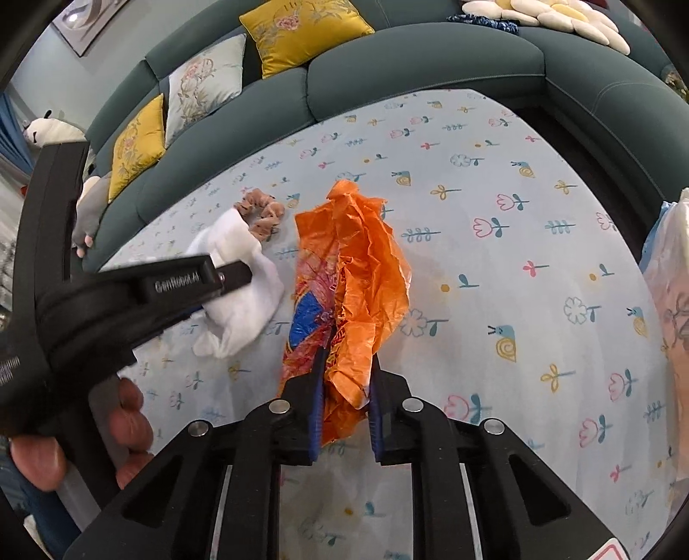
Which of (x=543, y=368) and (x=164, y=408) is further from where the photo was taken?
(x=164, y=408)

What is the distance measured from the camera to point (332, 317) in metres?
0.136

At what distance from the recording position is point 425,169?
7.32 inches

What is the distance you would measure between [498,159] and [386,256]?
13.2 cm

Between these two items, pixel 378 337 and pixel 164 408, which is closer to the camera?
pixel 378 337

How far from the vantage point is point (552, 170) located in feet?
0.472

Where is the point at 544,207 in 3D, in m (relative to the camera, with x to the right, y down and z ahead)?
(0.132, -0.055, 0.136)

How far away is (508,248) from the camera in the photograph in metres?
0.137

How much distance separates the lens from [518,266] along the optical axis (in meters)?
0.130

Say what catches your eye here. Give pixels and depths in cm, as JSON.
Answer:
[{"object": "orange plastic bag", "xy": [361, 275], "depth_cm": 14.0}]

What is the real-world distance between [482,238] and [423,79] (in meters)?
0.581

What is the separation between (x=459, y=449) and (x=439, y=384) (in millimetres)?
58

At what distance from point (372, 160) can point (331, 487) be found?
240 millimetres

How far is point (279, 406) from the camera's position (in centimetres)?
7.7

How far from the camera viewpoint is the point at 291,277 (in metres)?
0.186

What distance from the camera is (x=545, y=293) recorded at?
11.8 cm

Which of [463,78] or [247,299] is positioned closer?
[247,299]

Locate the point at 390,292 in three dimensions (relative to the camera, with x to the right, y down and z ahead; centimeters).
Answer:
(2.2, 0.1, 13.2)
